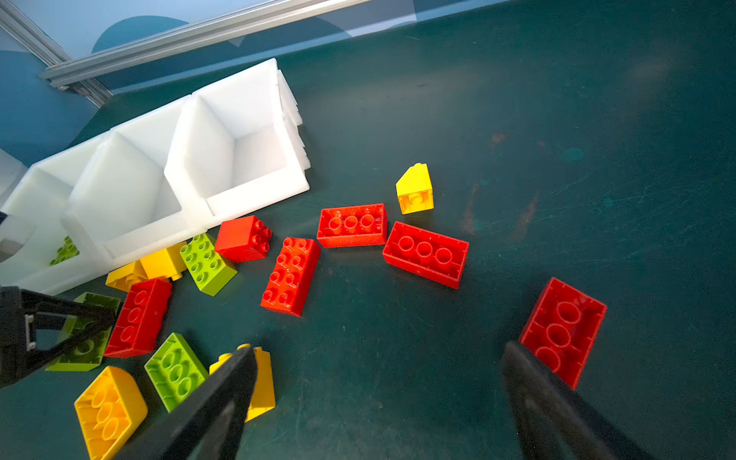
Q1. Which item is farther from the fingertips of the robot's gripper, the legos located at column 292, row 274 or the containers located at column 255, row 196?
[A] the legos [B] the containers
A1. [B] the containers

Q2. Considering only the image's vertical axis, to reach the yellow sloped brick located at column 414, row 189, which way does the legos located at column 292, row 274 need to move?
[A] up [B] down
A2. [A] up

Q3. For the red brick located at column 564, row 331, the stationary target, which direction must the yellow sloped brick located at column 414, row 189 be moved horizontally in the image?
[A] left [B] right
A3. [B] right

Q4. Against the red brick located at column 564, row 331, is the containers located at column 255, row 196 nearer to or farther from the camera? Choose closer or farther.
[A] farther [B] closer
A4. [A] farther

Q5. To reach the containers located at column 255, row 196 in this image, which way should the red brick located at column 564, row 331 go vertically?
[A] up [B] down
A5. [A] up

